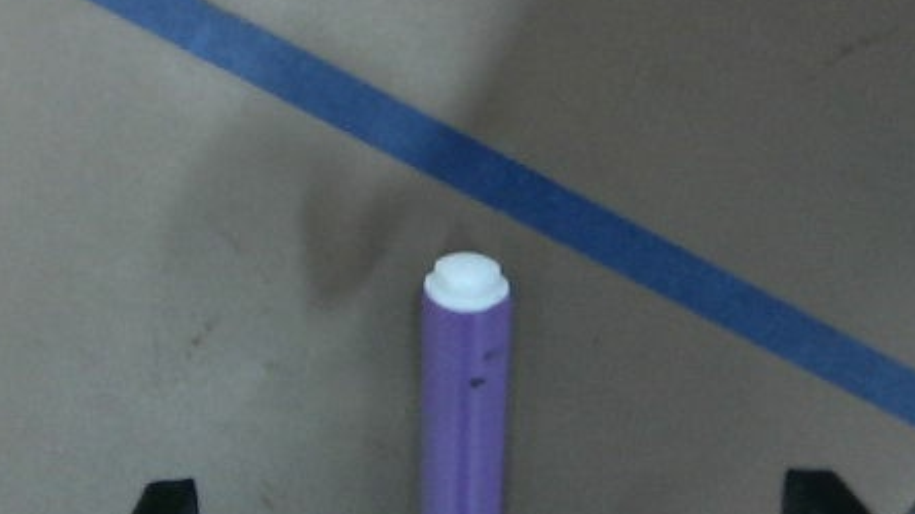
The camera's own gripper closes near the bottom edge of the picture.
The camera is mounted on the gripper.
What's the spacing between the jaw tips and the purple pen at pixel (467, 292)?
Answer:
About 3 cm straight-line.
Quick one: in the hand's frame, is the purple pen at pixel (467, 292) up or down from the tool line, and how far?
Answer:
Go 3 cm up.
